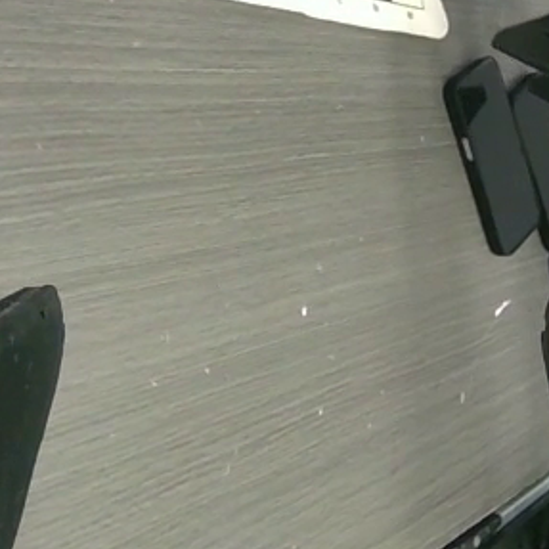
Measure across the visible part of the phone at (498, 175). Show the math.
True span ≈ 15.2 cm
Opposite edges: (467, 66), (518, 245)
Span in the image = √((518 − 467)² + (245 − 66)²) = 186 px
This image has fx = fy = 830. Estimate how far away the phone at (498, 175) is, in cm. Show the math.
Distance = focal length × true span ÷ span in the image = 830 × 15.2 ÷ 186 = 67.8 cm
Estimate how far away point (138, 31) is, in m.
0.418
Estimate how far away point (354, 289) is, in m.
0.530
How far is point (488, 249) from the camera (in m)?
0.657
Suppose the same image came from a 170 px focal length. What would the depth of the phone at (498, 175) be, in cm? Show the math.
Distance = focal length × true span ÷ span in the image = 170 × 15.2 ÷ 186 = 13.9 cm
